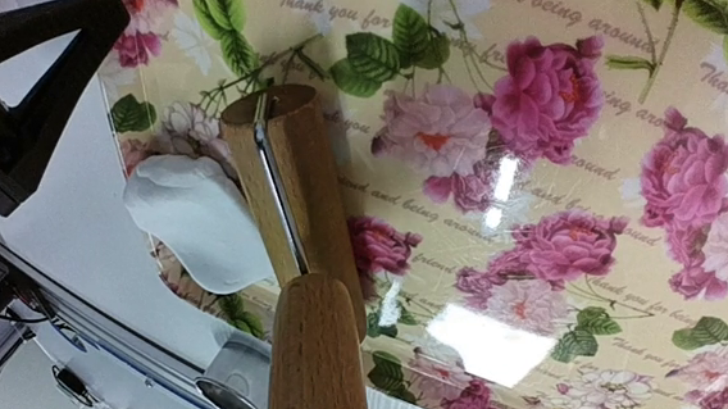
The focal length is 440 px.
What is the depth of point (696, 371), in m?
0.13
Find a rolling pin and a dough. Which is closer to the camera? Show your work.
Rolling pin: pixel (303, 227), depth: about 13.0 cm
Dough: pixel (198, 225), depth: about 17.5 cm
Comparison: 13.0 < 17.5
Answer: rolling pin
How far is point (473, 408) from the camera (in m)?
0.21
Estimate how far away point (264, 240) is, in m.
0.14
